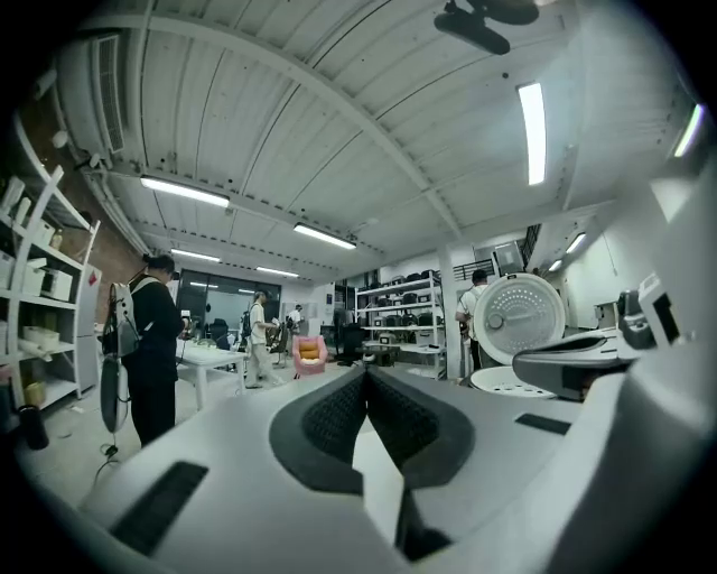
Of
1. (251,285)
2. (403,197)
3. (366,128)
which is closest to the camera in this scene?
(366,128)

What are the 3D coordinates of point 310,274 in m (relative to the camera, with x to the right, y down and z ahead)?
(-1.516, -0.310, 4.767)

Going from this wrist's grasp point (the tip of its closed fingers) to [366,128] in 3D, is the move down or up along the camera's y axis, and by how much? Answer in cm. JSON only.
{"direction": "up", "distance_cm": 140.0}

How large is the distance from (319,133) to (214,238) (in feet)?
11.113

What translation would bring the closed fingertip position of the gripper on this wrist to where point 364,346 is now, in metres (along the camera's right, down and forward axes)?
(0.021, 1.223, 3.234)

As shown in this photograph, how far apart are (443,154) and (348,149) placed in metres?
1.059

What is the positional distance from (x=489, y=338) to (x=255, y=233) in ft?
12.729

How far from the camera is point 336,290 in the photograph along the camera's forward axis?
5056mm

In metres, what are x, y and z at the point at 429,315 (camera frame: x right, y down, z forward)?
(1.196, 0.557, 2.912)

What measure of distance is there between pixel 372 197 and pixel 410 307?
6.806 ft

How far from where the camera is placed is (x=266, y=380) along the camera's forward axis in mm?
2570

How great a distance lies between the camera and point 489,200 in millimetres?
2179

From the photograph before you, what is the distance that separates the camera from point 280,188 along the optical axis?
6.661 feet

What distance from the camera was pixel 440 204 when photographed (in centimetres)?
216.6

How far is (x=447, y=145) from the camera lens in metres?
1.407

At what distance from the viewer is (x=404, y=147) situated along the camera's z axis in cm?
150.0

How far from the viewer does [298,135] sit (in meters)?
1.319

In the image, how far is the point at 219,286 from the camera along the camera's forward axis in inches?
155.06

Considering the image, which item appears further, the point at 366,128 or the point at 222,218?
the point at 222,218

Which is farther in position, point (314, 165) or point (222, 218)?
point (222, 218)

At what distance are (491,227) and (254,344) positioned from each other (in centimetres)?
460.5

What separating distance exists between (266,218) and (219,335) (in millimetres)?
3057

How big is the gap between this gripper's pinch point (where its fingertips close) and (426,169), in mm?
2351

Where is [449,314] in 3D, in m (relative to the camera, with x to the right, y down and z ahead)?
(1.632, 0.561, 2.969)

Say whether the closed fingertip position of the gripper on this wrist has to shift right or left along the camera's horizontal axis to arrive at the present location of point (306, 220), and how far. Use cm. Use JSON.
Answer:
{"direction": "left", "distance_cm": 100.8}

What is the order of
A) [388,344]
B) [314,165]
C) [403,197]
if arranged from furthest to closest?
[388,344]
[403,197]
[314,165]

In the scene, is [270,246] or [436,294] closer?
[436,294]
